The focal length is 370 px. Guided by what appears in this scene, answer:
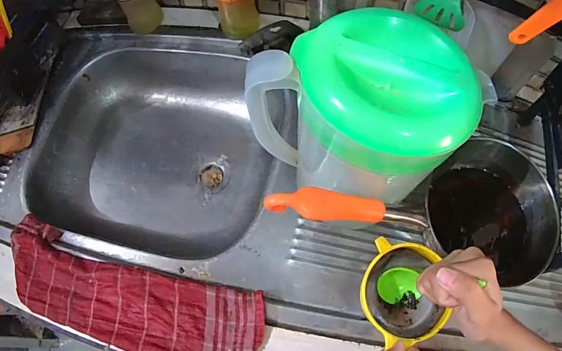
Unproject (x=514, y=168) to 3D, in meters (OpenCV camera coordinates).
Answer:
(0.325, -0.021, 0.440)

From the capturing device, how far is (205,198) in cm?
64.5

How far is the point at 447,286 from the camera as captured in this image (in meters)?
0.23

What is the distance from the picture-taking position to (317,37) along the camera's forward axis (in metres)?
0.29

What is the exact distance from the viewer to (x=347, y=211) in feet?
1.05

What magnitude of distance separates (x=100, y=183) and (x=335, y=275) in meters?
0.48

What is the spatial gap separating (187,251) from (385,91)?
0.45 meters

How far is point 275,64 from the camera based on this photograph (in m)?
0.28

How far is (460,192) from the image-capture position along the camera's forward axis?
612 mm

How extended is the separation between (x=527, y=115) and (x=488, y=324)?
499 millimetres

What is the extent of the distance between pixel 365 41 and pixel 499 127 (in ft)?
1.37

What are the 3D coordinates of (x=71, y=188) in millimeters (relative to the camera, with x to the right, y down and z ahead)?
(-409, 10, 629)

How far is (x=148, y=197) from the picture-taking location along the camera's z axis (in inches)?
25.19

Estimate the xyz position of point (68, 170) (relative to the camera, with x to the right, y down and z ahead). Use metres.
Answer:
(-0.424, -0.026, 0.641)

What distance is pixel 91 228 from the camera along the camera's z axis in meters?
0.60

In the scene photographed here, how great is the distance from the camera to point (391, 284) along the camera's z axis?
15.00 inches
